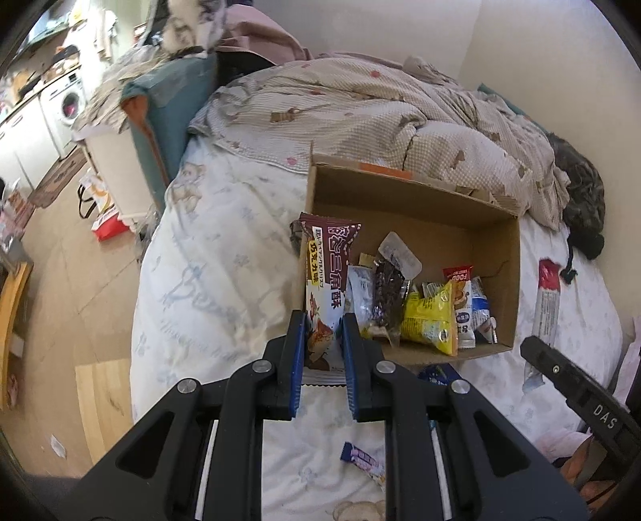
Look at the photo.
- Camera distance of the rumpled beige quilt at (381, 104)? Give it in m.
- roughly 0.499 m
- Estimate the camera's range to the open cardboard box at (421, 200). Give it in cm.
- roughly 27.9 cm
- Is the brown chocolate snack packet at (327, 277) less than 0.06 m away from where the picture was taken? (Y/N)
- N
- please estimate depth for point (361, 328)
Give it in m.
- roughly 0.242 m
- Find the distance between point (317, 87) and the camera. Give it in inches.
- roughly 21.0 in
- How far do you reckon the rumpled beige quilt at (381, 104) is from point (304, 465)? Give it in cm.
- roughly 68.5 cm
